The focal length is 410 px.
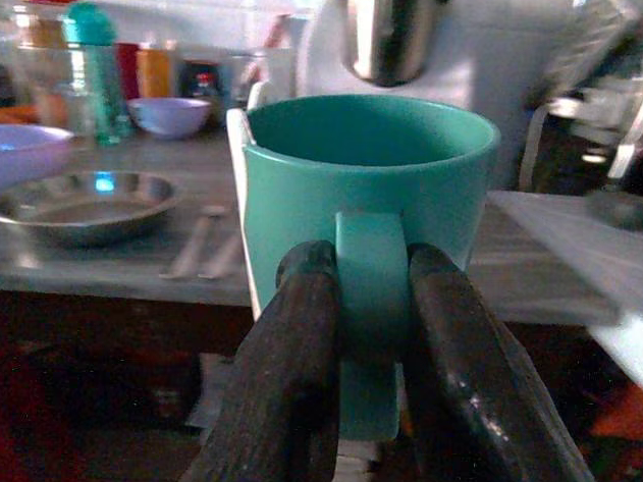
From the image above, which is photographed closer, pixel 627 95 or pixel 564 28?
pixel 627 95

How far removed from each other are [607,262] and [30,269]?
52.5cm

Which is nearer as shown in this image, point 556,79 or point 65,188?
point 65,188

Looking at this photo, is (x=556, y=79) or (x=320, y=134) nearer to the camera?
(x=320, y=134)

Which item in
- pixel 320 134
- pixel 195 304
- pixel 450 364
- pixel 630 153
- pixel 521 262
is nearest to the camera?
pixel 450 364

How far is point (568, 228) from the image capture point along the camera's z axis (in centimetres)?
49.6

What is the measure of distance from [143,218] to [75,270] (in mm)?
67

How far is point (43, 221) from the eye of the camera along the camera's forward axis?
0.393 meters

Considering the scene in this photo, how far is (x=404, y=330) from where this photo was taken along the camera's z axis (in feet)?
0.253

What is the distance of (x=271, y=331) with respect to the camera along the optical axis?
0.214 ft

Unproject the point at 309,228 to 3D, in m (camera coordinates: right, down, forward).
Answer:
(-0.003, -0.003, 0.101)

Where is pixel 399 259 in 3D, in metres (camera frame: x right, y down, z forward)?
(0.015, 0.004, 0.082)

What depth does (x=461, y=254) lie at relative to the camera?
12.1cm

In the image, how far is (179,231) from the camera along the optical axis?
402 millimetres

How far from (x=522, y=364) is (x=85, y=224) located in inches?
14.06

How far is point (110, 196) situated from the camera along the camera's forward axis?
43.8 centimetres

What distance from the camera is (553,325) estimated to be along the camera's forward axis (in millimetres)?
331

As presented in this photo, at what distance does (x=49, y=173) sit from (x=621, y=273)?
580 mm

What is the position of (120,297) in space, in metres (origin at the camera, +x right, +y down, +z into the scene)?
(-0.159, 0.044, 0.328)

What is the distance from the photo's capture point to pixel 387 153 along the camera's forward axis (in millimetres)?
174

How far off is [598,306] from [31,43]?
101.7cm

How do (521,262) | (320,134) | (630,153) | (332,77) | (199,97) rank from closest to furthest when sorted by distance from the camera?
(320,134) → (521,262) → (630,153) → (332,77) → (199,97)

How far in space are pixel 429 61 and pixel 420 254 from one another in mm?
722
